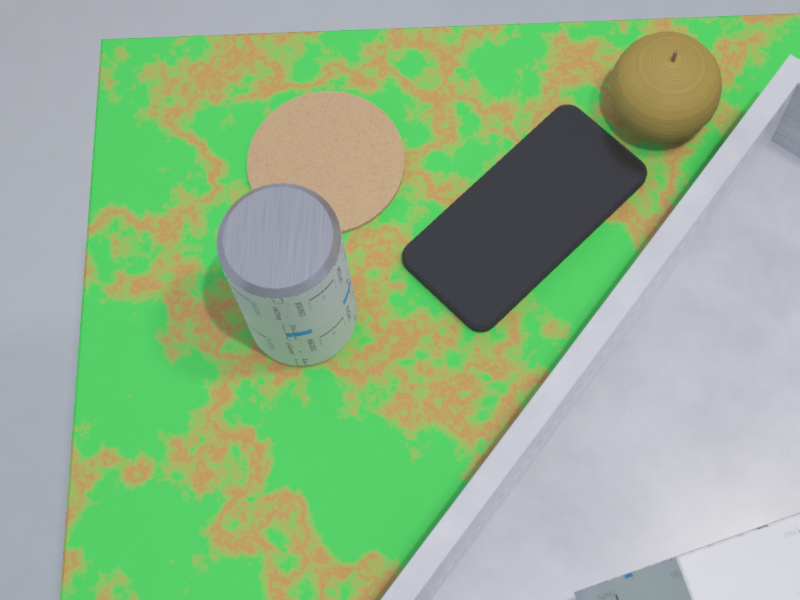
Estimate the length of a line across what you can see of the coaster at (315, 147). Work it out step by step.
Physical size ≈ 10.0 cm
Opposite edges: (263, 122), (398, 188)
Size in the image = √((398 - 263)² + (188 - 122)²) = 150 px
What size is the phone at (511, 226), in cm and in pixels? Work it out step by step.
Physical size ≈ 15.3 cm
Opposite edges: (437, 298), (609, 134)
Size in the image = √((609 - 437)² + (298 - 134)²) = 238 px
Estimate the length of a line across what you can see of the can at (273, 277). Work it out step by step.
Physical size ≈ 6.4 cm
Opposite edges: (231, 287), (347, 262)
Size in the image = √((347 - 231)² + (287 - 262)²) = 119 px
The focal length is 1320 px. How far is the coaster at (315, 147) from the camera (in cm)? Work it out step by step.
Depth = focal length × physical size / size in the image = 1320 × 10.0 / 150 = 88.0 cm
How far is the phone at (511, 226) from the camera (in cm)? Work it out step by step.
Depth = focal length × physical size / size in the image = 1320 × 15.3 / 238 = 84.9 cm
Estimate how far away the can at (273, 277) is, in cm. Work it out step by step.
Depth = focal length × physical size / size in the image = 1320 × 6.4 / 119 = 71.0 cm
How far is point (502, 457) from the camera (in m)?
0.691
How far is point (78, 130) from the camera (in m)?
1.925
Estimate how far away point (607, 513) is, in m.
0.750
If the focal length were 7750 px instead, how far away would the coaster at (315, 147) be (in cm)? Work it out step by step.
Depth = focal length × physical size / size in the image = 7750 × 10.0 / 150 = 516.7 cm
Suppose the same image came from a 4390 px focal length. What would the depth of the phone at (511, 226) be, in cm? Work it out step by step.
Depth = focal length × physical size / size in the image = 4390 × 15.3 / 238 = 282.2 cm
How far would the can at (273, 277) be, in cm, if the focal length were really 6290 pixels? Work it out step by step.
Depth = focal length × physical size / size in the image = 6290 × 6.4 / 119 = 338.3 cm
